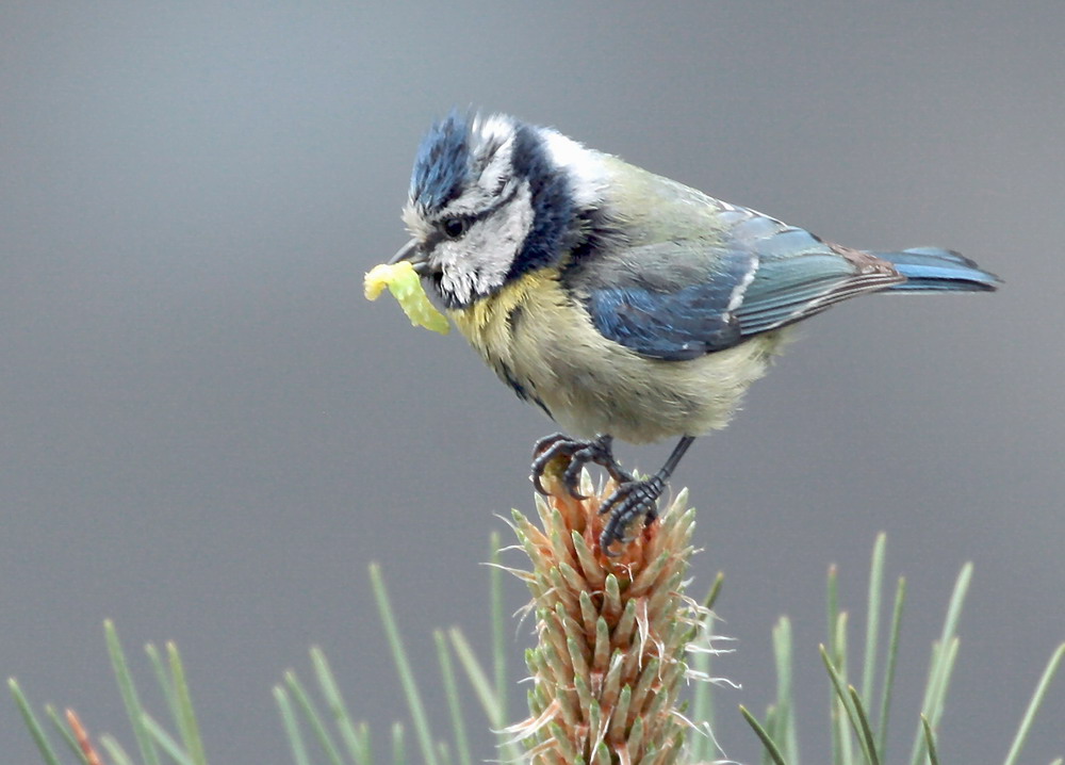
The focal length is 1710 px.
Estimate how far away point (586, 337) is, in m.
0.306
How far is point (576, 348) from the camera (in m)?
0.306
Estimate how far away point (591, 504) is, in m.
0.243
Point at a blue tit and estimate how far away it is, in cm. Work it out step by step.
Position in the image: (622, 291)
Opposite edges: (413, 235), (993, 287)
Span in pixels = √((993 - 413)² + (287 - 235)²) = 582 px
Actual span ≈ 10.7 cm
Distance = focal length × actual span / span in pixels = 1710 × 10.7 / 582 = 31.4 cm
